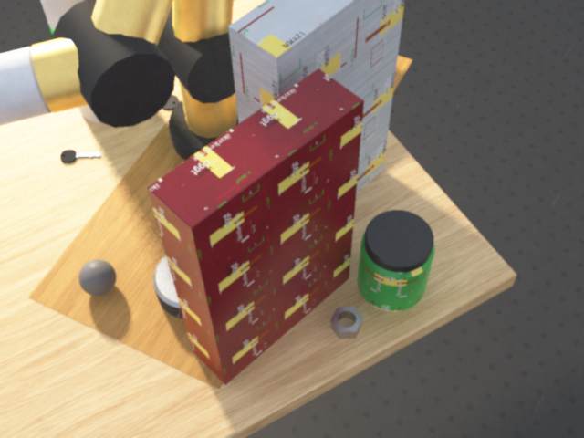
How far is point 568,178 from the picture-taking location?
193.4 centimetres

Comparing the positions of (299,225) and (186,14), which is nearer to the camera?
(299,225)

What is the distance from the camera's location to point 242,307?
75.1 cm

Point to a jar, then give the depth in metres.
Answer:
(395, 260), 0.814 metres

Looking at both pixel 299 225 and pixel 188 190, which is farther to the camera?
pixel 299 225

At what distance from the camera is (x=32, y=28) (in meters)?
2.29

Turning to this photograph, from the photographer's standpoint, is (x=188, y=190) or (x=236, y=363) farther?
(x=236, y=363)

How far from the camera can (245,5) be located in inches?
47.53

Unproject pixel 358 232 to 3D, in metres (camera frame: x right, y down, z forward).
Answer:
(0.082, 0.016, 0.957)

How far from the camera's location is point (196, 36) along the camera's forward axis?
868 millimetres

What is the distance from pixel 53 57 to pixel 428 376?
3.776 ft

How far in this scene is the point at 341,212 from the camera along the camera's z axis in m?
0.78

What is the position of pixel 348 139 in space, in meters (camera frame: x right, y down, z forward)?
(0.050, -0.072, 0.693)

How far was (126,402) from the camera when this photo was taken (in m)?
0.83

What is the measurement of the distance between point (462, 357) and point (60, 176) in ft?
3.26

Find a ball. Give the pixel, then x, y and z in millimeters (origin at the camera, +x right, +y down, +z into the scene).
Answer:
(97,277), at (-222, 67, 879)

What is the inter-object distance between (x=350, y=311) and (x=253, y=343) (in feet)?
0.40

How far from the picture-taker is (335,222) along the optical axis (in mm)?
786

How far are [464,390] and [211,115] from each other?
933 mm
